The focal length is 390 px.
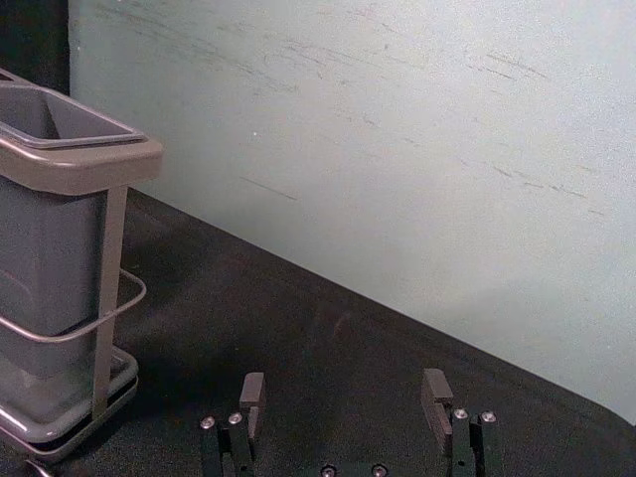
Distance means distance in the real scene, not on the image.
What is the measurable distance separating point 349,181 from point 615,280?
0.459m

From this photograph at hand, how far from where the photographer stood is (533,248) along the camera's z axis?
640mm

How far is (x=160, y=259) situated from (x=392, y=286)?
0.482 metres

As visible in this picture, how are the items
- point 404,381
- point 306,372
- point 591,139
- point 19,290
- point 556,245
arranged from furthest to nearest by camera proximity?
1. point 556,245
2. point 591,139
3. point 404,381
4. point 306,372
5. point 19,290

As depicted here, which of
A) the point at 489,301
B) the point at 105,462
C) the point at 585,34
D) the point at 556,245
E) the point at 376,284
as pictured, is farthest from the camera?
the point at 376,284

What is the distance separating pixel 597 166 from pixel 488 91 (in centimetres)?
19.3

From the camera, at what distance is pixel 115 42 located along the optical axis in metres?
0.743

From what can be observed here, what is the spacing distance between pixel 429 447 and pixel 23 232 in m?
0.287

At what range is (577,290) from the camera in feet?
2.102

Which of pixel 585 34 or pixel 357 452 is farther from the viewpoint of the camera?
pixel 585 34

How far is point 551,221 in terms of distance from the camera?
0.616 metres

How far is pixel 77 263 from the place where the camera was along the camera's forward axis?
6.50 inches

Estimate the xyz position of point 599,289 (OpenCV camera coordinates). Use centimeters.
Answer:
(45.8, 8.2, 62.9)

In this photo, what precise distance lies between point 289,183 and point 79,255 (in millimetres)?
584

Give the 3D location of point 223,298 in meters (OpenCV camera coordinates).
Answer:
(-0.084, 0.053, 0.351)

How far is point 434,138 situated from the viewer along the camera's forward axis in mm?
629

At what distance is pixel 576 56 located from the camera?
532 mm

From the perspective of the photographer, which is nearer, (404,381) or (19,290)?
(19,290)

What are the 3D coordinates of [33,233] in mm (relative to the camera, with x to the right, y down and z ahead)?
(-108, -2, 147)

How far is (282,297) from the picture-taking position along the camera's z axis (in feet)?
1.242

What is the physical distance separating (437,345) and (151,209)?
0.339m

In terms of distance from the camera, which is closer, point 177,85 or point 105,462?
point 105,462

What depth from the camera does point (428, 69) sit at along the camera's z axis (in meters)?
0.596
